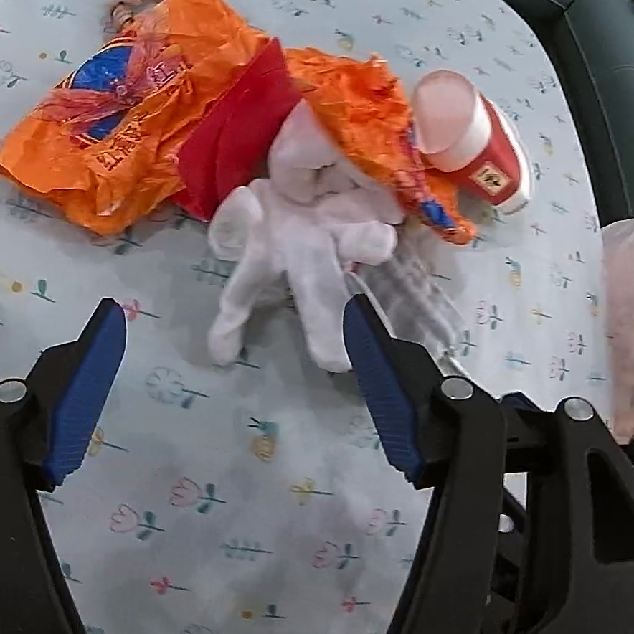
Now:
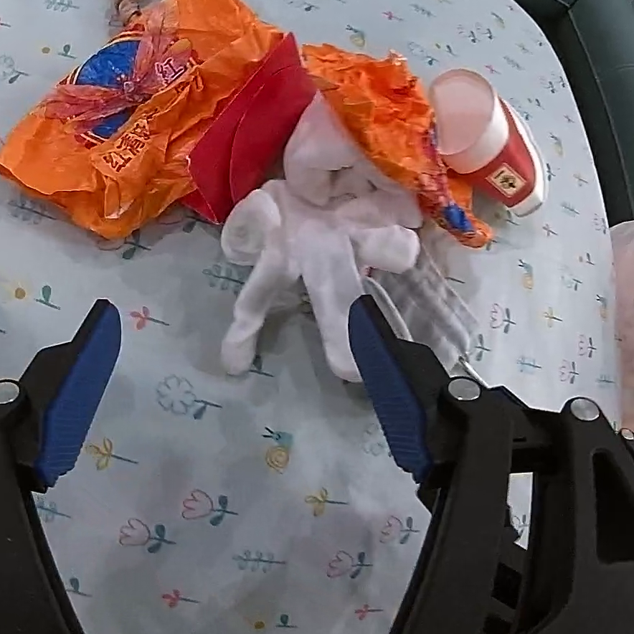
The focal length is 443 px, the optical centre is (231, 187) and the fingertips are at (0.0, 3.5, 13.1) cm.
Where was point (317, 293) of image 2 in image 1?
[299, 286]
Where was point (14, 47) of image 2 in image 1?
[13, 53]
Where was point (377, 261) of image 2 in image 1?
[355, 254]
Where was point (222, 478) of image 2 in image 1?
[210, 466]
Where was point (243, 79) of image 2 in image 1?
[230, 82]
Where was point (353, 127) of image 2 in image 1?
[330, 126]
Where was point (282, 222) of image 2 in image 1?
[265, 218]
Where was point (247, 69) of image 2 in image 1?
[234, 73]
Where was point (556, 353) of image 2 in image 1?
[545, 350]
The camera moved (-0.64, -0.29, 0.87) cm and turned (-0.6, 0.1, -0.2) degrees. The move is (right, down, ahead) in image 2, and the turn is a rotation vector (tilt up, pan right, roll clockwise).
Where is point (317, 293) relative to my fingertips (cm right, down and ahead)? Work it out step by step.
Match in image 1: (299, 286)
Lens distortion: too large to triangulate
Depth by eye: about 17.1 cm
Right of the camera = (x - centre x) * depth / focal length = (317 - 231) * 17.1 / 443 = 3.3 cm
Down from the camera = (y - centre y) * depth / focal length = (293 - 187) * 17.1 / 443 = 4.1 cm
From the fingertips = (right, down, depth) - fingertips = (3.3, 4.1, 17.1) - (0.0, 3.5, 13.1) = (3.3, 0.6, 4.0) cm
Between the fingers? no
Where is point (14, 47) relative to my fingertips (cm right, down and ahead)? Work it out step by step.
Match in image 1: (13, 53)
Lens distortion: too large to triangulate
Depth by eye: about 22.5 cm
Right of the camera: about -12.5 cm
Down from the camera: about -8.1 cm
From the fingertips = (right, down, depth) - fingertips = (-12.5, -8.1, 22.5) - (0.0, 3.5, 13.1) = (-12.5, -11.6, 9.4) cm
Between the fingers? no
